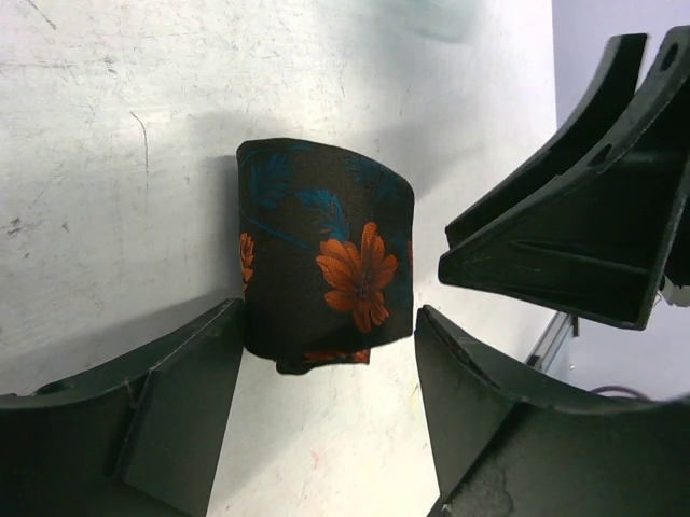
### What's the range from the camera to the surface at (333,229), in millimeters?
140 millimeters.

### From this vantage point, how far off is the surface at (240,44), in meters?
0.172 meters.

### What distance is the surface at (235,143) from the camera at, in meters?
0.172 meters.

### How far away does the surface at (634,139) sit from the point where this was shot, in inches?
5.5 inches.

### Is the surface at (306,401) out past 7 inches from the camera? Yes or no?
Yes.

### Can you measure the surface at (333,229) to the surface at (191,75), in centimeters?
8.0 centimeters.

